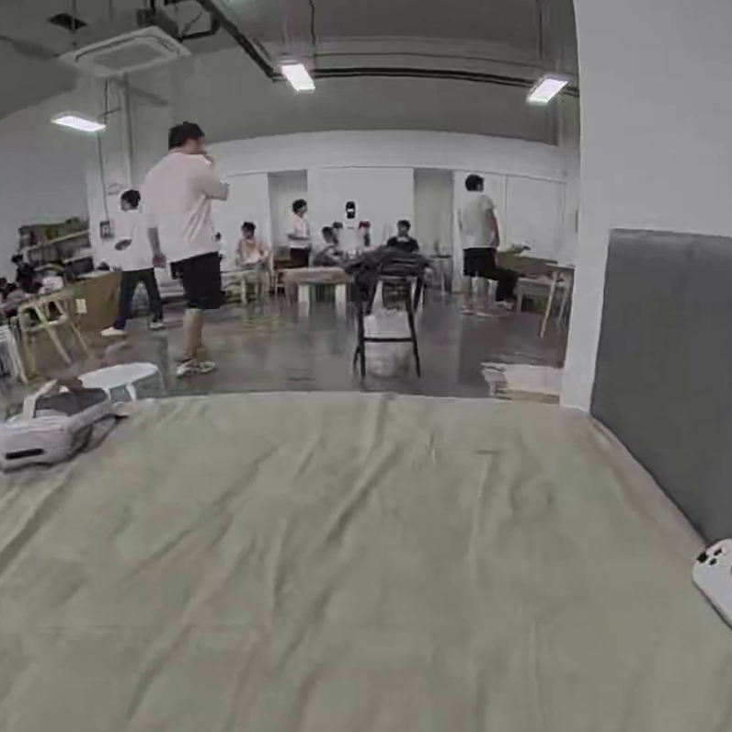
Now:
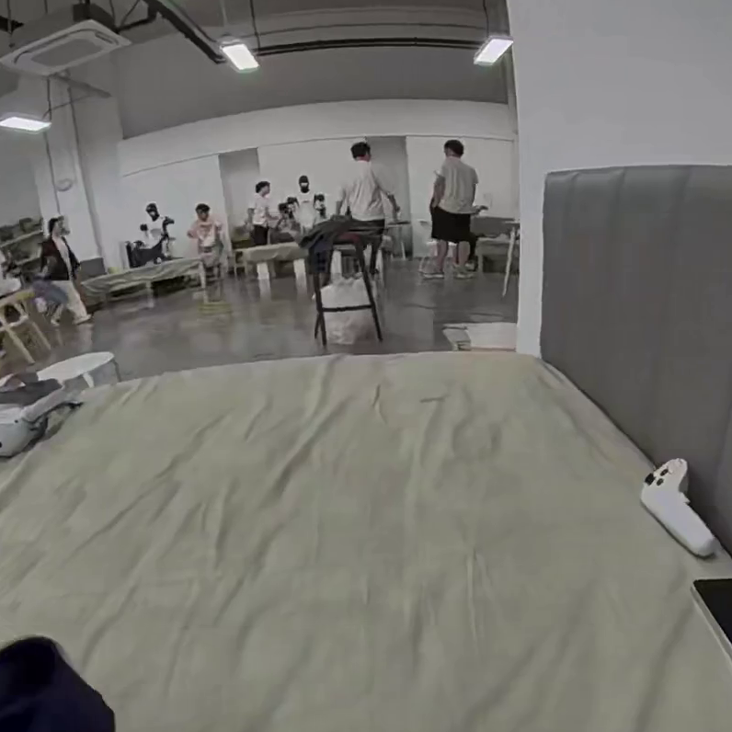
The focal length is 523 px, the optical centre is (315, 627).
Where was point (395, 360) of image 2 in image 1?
[446, 404]
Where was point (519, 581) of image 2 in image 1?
[578, 656]
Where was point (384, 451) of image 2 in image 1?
[443, 504]
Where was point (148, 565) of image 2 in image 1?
[203, 603]
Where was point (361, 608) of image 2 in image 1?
[426, 673]
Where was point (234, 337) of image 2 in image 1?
[270, 356]
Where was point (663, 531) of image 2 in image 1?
[713, 613]
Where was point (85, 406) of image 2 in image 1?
[130, 420]
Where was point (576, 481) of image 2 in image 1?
[630, 552]
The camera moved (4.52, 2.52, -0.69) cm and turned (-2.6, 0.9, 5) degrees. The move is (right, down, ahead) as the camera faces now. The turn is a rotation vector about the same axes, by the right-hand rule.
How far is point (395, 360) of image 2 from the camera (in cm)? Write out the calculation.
In image 1: (446, 404)
Lens distortion: too large to triangulate
Depth ≈ 90.5 cm
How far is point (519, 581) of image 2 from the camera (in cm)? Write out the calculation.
In image 1: (578, 656)
Lens distortion: too large to triangulate
Depth ≈ 41.0 cm
